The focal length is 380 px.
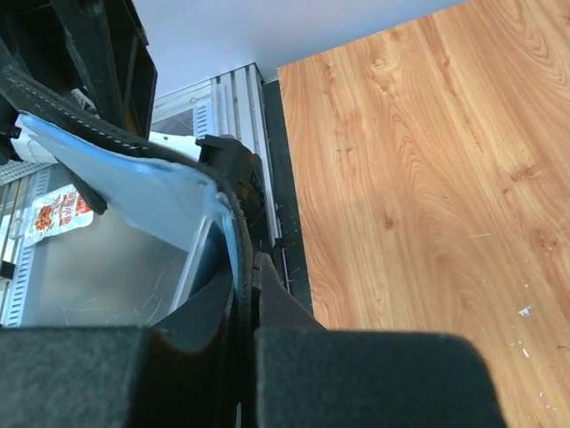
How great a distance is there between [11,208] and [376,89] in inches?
29.10

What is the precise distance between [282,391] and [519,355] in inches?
17.95

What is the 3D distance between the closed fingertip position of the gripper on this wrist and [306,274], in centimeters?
37.1

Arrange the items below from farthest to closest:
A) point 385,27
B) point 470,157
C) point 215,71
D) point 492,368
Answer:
point 215,71 > point 385,27 > point 470,157 > point 492,368

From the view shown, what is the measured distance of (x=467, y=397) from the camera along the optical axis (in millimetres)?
31

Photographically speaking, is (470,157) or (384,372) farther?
(470,157)

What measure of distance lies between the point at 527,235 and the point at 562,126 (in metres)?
0.155

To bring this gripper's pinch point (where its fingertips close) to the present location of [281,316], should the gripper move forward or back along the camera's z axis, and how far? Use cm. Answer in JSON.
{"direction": "back", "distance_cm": 6.4}

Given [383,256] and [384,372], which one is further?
[383,256]

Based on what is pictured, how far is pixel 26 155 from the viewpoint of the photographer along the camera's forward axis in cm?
40.0

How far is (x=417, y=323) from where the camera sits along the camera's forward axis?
1.441 ft

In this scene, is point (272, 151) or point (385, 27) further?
point (385, 27)

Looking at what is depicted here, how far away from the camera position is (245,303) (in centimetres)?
9.5

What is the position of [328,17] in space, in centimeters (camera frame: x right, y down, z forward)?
(7.2, -32.9, 64.0)

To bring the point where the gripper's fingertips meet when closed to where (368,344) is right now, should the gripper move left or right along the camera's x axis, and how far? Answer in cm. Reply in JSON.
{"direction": "right", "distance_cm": 2.0}

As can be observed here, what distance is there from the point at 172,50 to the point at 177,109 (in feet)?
0.350

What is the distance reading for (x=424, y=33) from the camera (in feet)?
2.011

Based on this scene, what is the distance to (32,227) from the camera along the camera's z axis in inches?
27.44

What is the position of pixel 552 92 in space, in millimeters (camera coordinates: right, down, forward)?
(345, -157, 507)

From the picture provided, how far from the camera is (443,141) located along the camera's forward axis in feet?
1.719

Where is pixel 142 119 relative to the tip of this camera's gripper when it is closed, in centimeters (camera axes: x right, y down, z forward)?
(-6.0, -6.7, 4.4)

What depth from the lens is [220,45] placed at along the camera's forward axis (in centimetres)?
66.4

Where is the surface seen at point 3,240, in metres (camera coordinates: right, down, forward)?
(-0.552, 0.051, 0.718)

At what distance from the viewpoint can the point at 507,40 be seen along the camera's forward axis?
56.0 cm

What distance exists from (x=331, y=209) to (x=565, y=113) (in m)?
0.312

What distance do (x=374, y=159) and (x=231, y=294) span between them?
18.84 inches

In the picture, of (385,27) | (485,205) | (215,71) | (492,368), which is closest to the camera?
(492,368)
